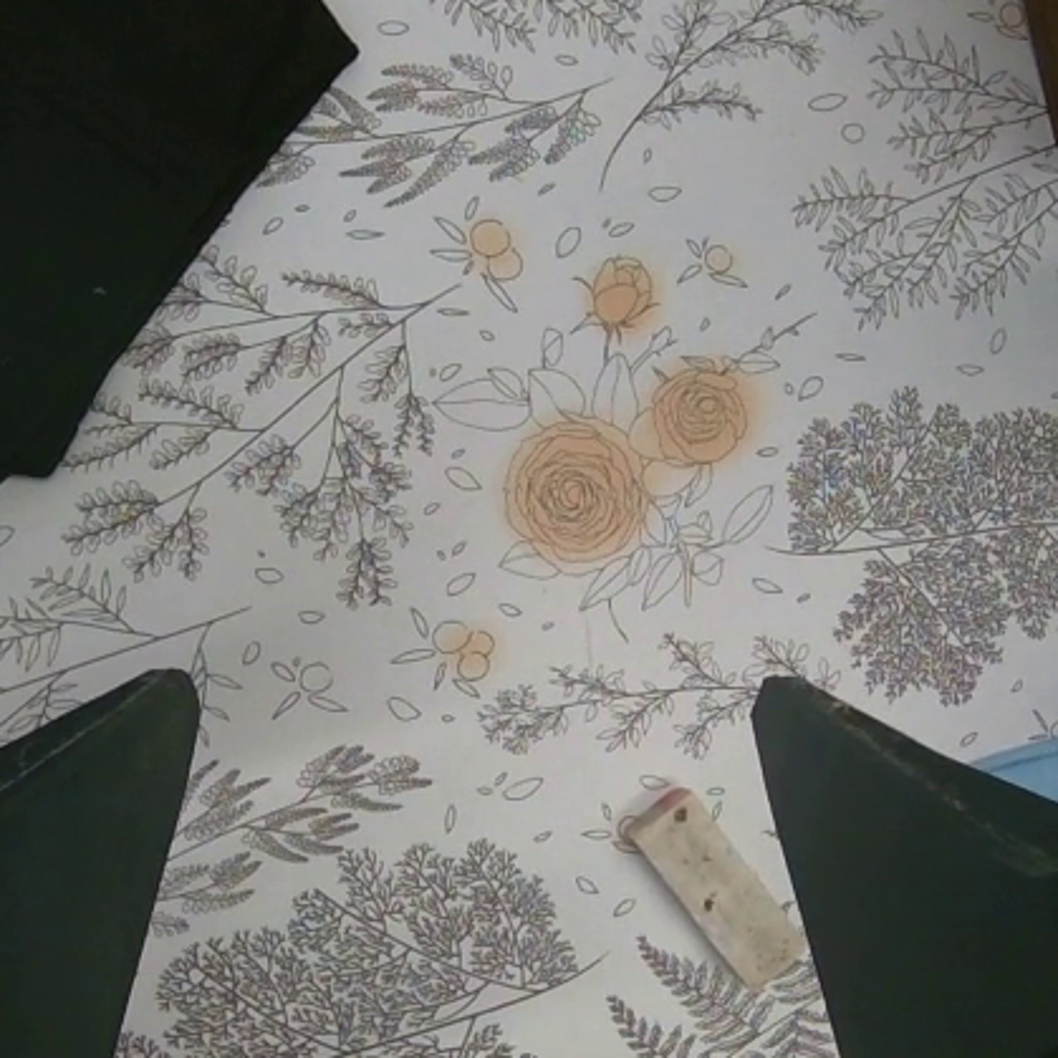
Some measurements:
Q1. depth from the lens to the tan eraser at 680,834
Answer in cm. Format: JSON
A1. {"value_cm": 25.9}

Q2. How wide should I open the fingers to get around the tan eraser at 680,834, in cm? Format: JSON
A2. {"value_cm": 1.9}

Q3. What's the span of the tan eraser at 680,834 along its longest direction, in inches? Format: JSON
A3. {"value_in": 2.2}

